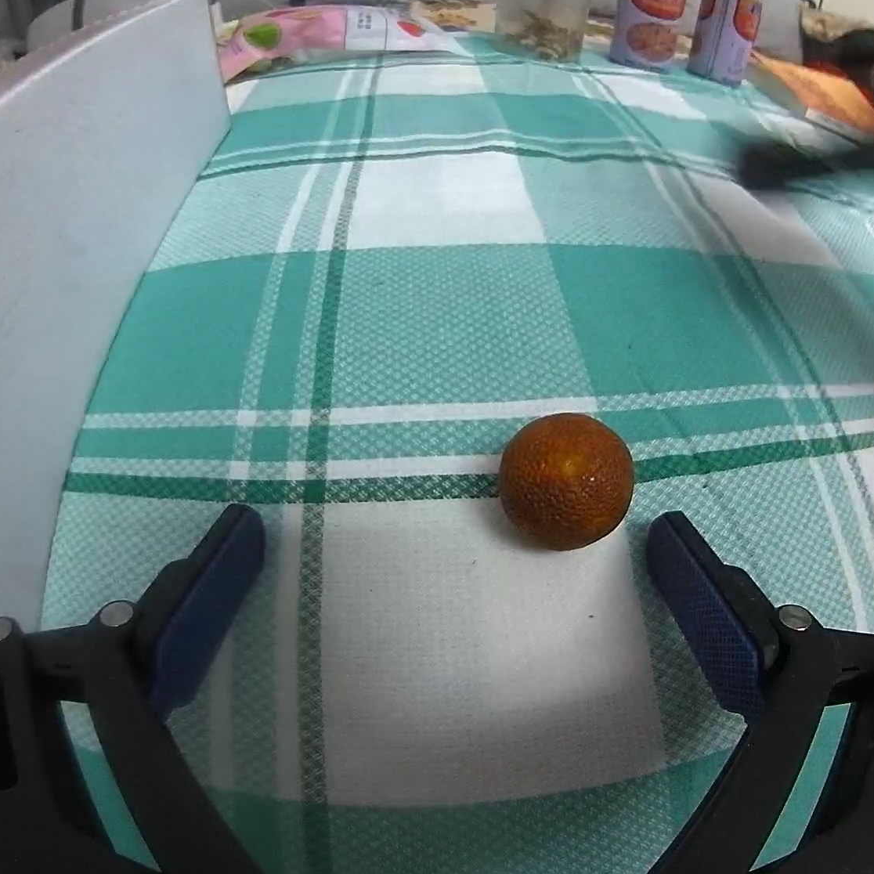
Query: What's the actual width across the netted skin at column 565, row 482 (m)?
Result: approximately 0.032 m
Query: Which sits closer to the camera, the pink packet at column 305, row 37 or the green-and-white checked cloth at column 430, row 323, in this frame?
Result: the green-and-white checked cloth
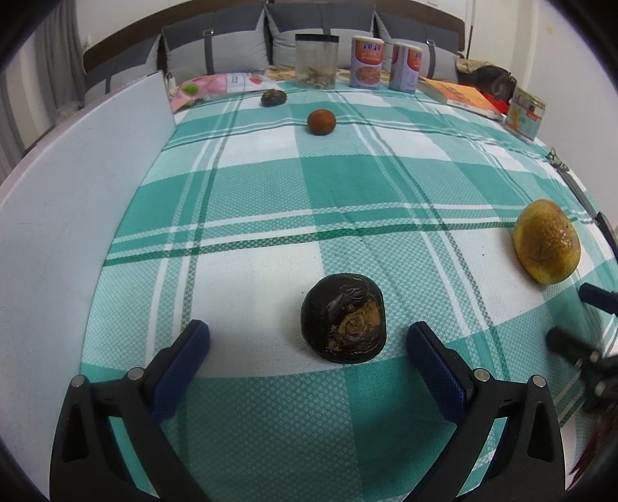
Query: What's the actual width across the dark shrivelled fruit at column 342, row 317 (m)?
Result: approximately 0.036 m
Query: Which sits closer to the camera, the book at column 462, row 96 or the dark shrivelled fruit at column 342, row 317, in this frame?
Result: the dark shrivelled fruit
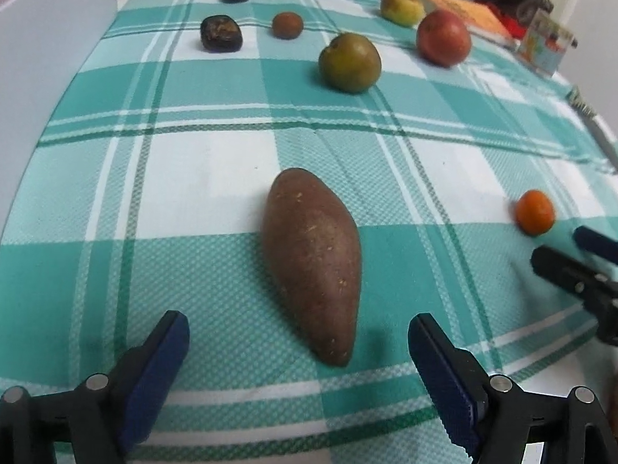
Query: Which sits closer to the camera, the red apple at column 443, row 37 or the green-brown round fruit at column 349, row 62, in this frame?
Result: the green-brown round fruit
